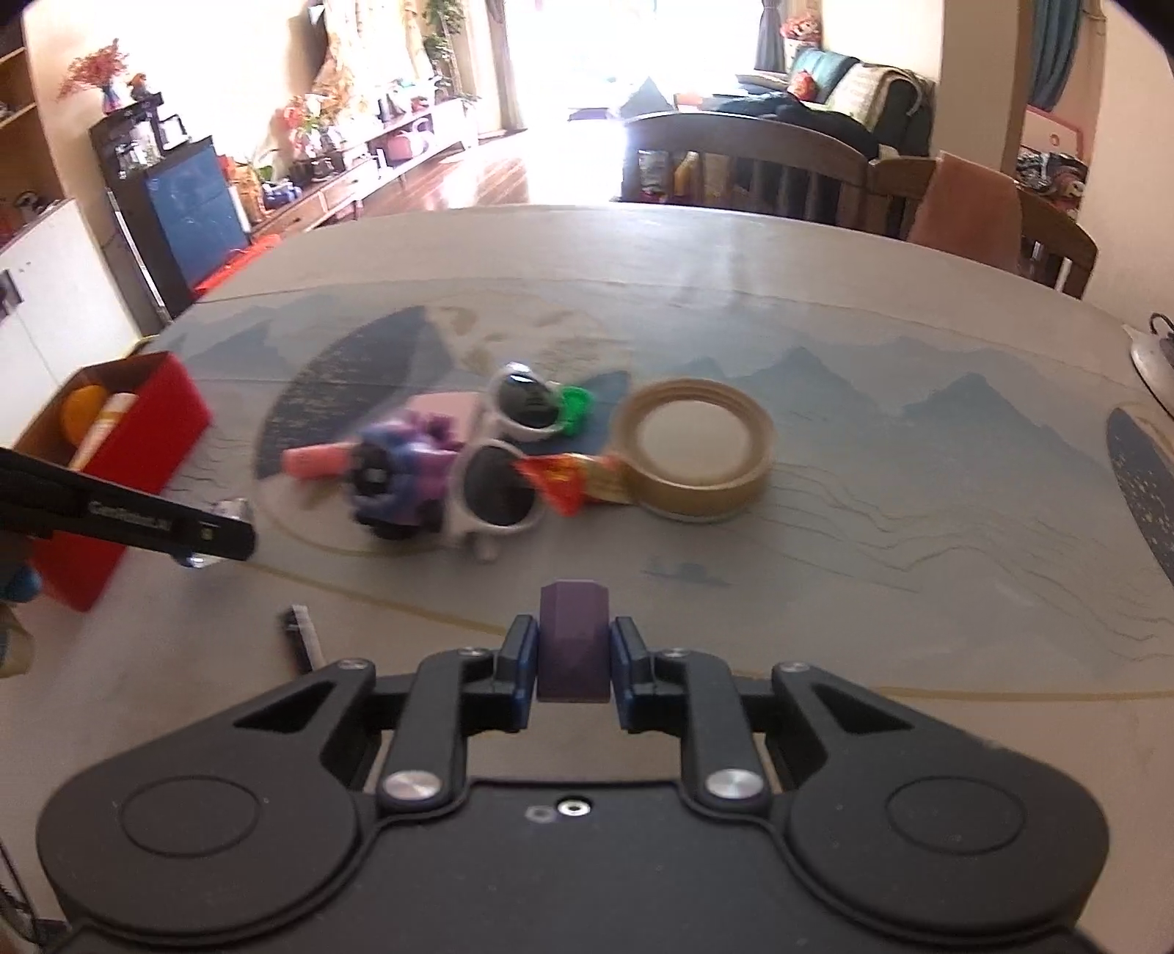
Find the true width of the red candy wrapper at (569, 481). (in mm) Approximately 26 mm.
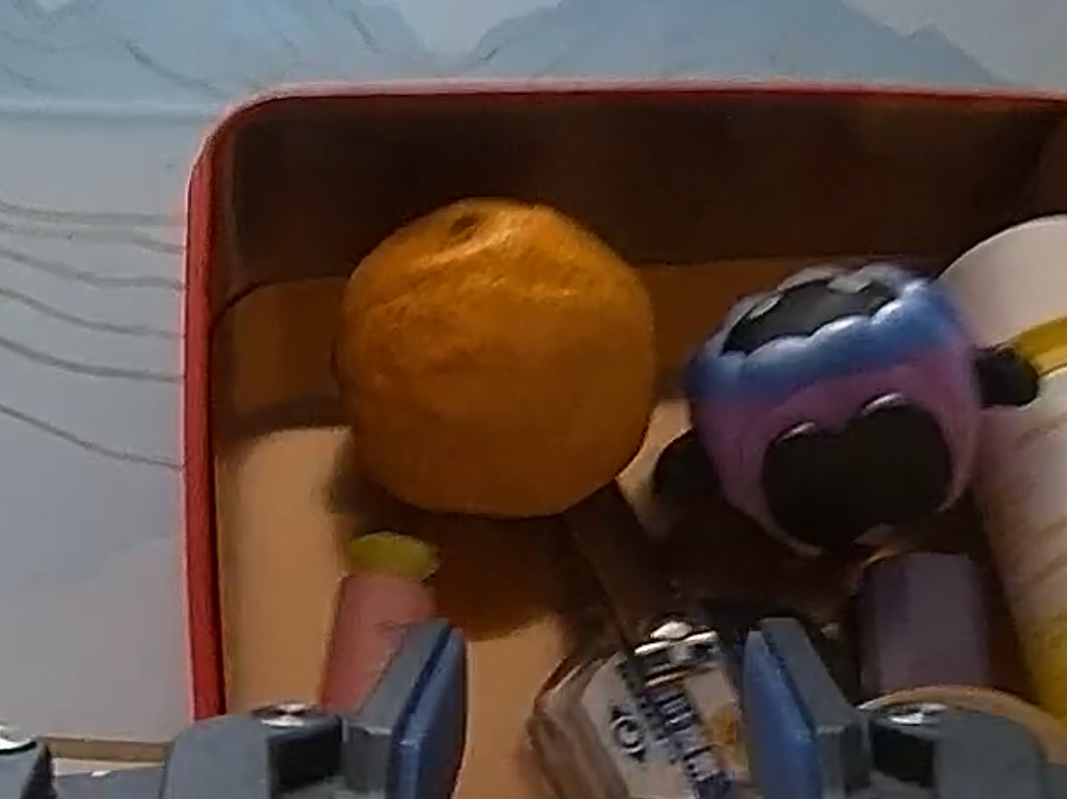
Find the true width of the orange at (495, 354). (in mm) Approximately 51 mm.
